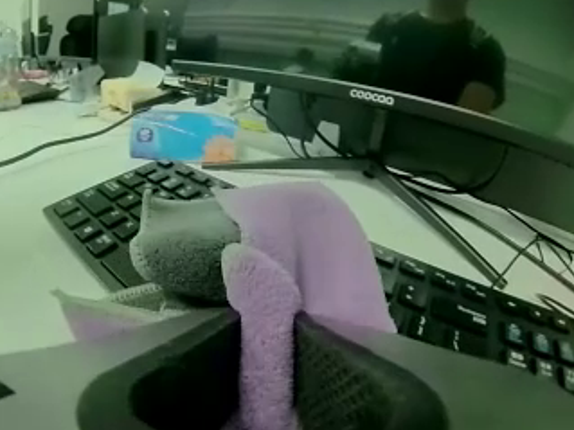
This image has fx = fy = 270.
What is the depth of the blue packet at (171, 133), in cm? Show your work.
Real size ≈ 13.8 cm
Endpoints: (130, 131), (236, 138)
Size in the image = √((236 - 130)² + (138 - 131)²) = 106 px
Depth = focal length × real size / size in the image = 270 × 13.8 / 106 = 35.2 cm
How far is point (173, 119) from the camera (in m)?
0.341
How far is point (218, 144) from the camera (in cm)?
34.3
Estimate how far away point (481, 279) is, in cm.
18.9
